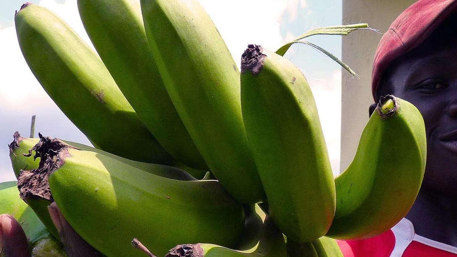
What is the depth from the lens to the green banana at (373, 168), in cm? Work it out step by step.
Edge pixels: (413, 104), (337, 239)
Physical size parallel to the image plane ~ 10.6 cm
Apparent size = sqrt((413 - 337)**2 + (239 - 104)**2) = 155 px
Focal length ~ 580 px
Distance from the camera = focal length * physical size / apparent size = 580 * 10.6 / 155 = 39.7 cm
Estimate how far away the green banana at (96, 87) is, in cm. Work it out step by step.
Edge pixels: (26, 3), (140, 161)
Physical size parallel to the image plane ~ 14.9 cm
Apparent size = sqrt((140 - 26)**2 + (161 - 3)**2) = 195 px
Distance from the camera = focal length * physical size / apparent size = 580 * 14.9 / 195 = 44.3 cm
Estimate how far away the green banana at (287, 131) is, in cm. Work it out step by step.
Edge pixels: (259, 45), (307, 241)
Physical size parallel to the image plane ~ 12.9 cm
Apparent size = sqrt((307 - 259)**2 + (241 - 45)**2) = 202 px
Distance from the camera = focal length * physical size / apparent size = 580 * 12.9 / 202 = 37.0 cm
